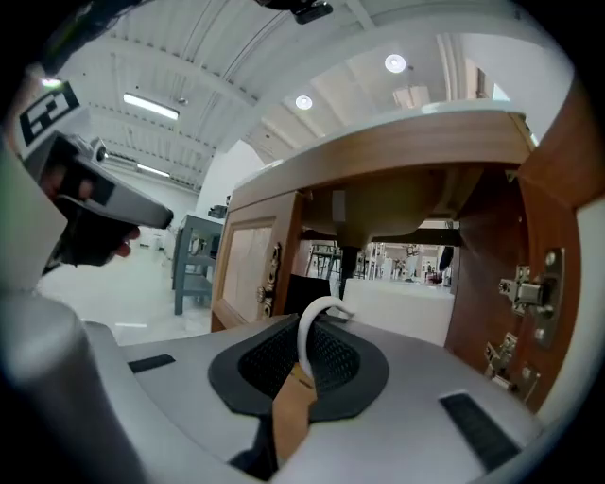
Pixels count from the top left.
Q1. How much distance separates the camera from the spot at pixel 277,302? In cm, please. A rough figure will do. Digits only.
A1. 18

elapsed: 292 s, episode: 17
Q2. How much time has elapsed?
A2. The elapsed time is 292 s.

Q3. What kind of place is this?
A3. A large indoor lab or workshop

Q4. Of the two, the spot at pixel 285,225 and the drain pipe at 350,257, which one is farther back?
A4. drain pipe at 350,257

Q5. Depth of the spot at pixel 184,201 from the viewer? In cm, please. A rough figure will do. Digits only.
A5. 417

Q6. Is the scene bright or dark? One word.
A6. Bright

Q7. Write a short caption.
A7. A gripper holds a curved white object in front of an open wooden cabinet.

